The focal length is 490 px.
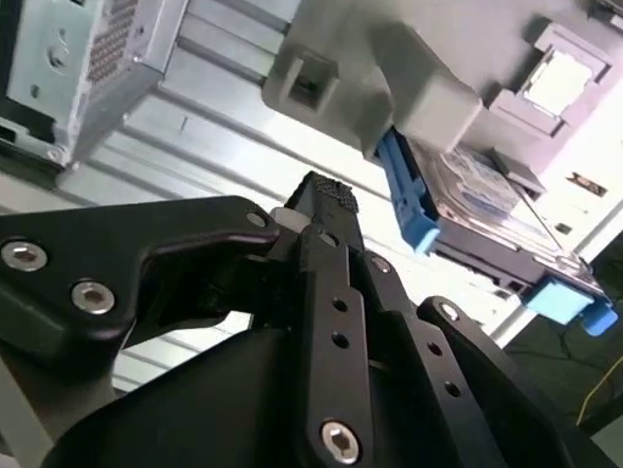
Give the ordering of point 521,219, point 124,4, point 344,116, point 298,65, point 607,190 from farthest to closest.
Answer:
point 607,190
point 344,116
point 298,65
point 521,219
point 124,4

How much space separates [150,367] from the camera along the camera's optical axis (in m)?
0.501

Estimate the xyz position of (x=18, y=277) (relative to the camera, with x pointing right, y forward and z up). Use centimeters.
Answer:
(-4.3, 6.8, -0.6)

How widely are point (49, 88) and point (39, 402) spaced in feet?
0.492

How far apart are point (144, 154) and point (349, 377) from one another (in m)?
0.336

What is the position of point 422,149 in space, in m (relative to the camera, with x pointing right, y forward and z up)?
(0.067, 0.293, 0.051)

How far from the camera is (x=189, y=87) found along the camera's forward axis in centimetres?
34.5

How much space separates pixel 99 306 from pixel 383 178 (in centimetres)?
33.0

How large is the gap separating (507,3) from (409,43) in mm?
85

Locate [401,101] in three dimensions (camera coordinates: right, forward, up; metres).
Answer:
(0.041, 0.222, 0.061)

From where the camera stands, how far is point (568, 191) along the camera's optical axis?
391 mm

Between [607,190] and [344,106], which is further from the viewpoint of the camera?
[607,190]

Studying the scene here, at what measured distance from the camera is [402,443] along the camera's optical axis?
0.264 ft

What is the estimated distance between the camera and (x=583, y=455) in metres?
0.094

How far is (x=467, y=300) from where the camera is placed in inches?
17.79

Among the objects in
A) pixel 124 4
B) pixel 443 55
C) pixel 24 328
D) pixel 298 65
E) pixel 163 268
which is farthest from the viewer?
pixel 443 55

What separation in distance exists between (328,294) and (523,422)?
1.91 inches

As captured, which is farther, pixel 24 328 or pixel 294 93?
pixel 294 93

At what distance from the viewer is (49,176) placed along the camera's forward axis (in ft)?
0.639

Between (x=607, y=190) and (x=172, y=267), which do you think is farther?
(x=607, y=190)

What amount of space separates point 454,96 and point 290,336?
149 millimetres

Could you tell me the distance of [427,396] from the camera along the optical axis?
8.6cm

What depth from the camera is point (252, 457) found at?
6.7 cm
